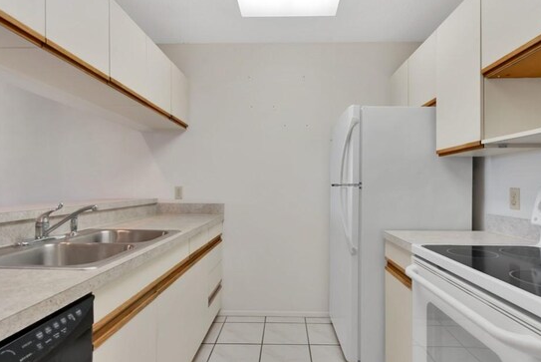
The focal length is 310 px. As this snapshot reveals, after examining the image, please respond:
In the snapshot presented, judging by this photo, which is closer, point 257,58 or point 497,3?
point 497,3

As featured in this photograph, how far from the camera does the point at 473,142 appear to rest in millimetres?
1427

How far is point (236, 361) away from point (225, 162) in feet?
5.01

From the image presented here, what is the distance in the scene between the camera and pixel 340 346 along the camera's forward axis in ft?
7.05

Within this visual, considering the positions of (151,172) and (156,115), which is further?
(151,172)

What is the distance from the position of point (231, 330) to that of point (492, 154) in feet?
7.06

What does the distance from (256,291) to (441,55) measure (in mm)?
2213

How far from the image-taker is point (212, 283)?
2352mm

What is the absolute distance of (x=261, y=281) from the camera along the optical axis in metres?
2.69

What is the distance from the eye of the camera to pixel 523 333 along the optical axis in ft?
2.39

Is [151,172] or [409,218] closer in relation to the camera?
[409,218]

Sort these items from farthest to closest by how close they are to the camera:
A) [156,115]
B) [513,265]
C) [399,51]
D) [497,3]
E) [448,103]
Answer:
[399,51] > [156,115] > [448,103] > [497,3] > [513,265]

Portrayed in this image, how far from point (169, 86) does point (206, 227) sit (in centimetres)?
108

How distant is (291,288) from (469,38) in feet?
7.09

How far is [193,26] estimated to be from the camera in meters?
2.44

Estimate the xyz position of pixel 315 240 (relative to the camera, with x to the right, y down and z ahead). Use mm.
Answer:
(391, 519, 2661)

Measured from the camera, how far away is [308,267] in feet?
8.72

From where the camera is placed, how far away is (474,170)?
1939 mm

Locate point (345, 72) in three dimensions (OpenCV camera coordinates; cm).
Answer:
(65, -94, 268)

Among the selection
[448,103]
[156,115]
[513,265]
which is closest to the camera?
[513,265]

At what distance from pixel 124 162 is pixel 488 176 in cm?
274

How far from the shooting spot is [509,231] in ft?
5.25

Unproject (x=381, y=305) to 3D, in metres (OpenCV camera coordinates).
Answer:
(0.65, 0.73, 1.79)
